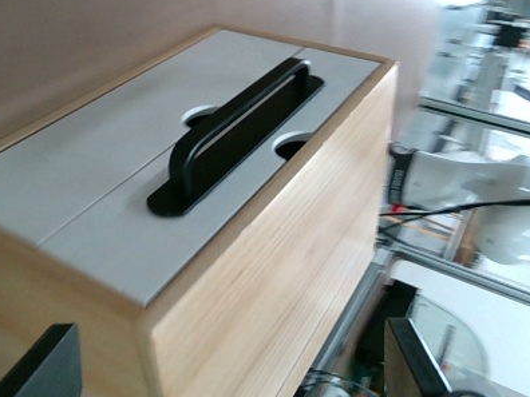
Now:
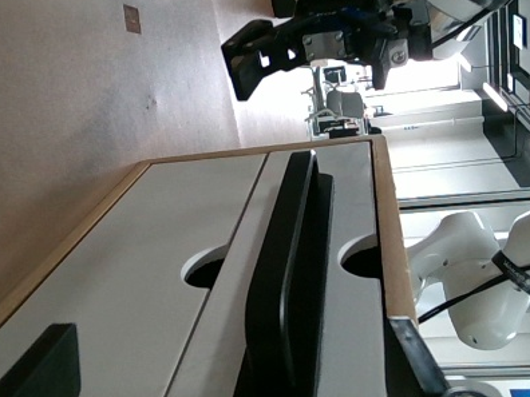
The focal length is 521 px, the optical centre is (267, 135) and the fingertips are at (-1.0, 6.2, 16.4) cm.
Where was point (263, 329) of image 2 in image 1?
[178, 161]
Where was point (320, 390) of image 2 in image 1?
[200, 203]
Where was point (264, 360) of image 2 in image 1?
[173, 176]
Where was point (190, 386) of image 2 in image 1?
[145, 176]
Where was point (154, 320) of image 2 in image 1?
[151, 136]
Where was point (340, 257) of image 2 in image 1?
[280, 140]
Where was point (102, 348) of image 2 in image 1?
[116, 141]
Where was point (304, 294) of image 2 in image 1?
[232, 152]
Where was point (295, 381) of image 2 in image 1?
[189, 194]
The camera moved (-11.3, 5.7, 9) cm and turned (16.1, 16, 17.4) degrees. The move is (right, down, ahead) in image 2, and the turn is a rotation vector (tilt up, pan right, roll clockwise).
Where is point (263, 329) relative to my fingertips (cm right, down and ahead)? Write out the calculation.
Same point in image 1: (178, 161)
Lens distortion: small
With the camera's turn undone = (178, 161) rotated by (-16.1, -16, -17.4) degrees = (45, 378)
Shift in x = 45 − 263 = -218 px
Pixels from centre = 45 − 267 = -222 px
Depth = (focal length × move right − pixels from centre × move ahead) ÷ shift = (521 × (-11.3) − (-222) × 9) ÷ (-218) = (-5887.3 − (-1998)) ÷ (-218) = -3889.3 ÷ (-218) = 17.8 cm
Right of the camera = (x − centre x) × depth ÷ focal length = (263 − 267) × 17.8 ÷ 521 = -0.1 cm
Down from the camera = (y − centre y) × depth ÷ focal length = (329 − 135) × 17.8 ÷ 521 = 6.6 cm
Offset = (right, down, depth) − fingertips = (-0.1, 6.6, 17.8) − (-1.0, 6.2, 16.4) = (0.9, 0.4, 1.4) cm
Between the fingers? maybe
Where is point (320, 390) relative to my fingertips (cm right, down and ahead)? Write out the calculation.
Same point in image 1: (200, 203)
Lens distortion: small
With the camera's turn undone = (200, 203) rotated by (-16.1, -16, -17.4) degrees = (83, 418)
Shift in x = 83 − 320 = -237 px
Pixels from centre = 83 − 267 = -184 px
Depth = (focal length × move right − pixels from centre × move ahead) ÷ shift = (521 × (-11.3) − (-184) × 9) ÷ (-237) = (-5887.3 − (-1656)) ÷ (-237) = -4231.3 ÷ (-237) = 17.9 cm
Right of the camera = (x − centre x) × depth ÷ focal length = (320 − 267) × 17.9 ÷ 521 = 1.8 cm
Down from the camera = (y − centre y) × depth ÷ focal length = (390 − 135) × 17.9 ÷ 521 = 8.8 cm
Offset = (right, down, depth) − fingertips = (1.8, 8.8, 17.9) − (-1.0, 6.2, 16.4) = (2.8, 2.6, 1.5) cm
Between the fingers? no
